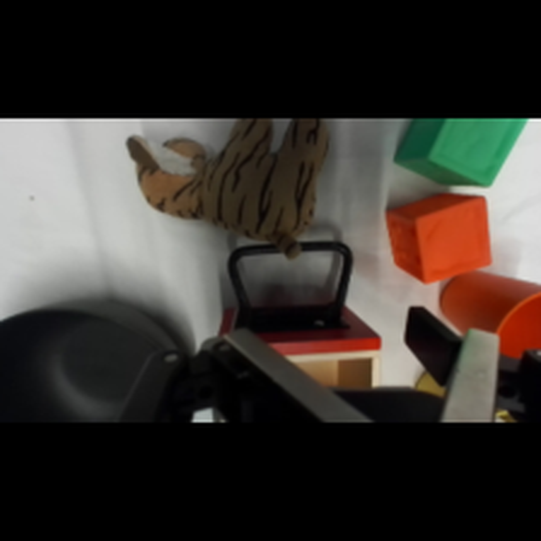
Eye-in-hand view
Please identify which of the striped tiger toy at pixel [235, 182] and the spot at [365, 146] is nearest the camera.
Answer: Should be the striped tiger toy at pixel [235, 182].
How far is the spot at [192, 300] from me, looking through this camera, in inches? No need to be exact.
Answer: Approximately 11 in.
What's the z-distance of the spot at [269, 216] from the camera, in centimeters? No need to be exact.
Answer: 20 cm from the camera.
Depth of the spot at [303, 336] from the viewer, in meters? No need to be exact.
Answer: 0.22 m.
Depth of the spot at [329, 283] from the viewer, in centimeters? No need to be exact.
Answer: It's roughly 29 cm from the lens.
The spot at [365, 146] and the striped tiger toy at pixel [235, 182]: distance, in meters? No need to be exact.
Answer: Around 0.13 m.
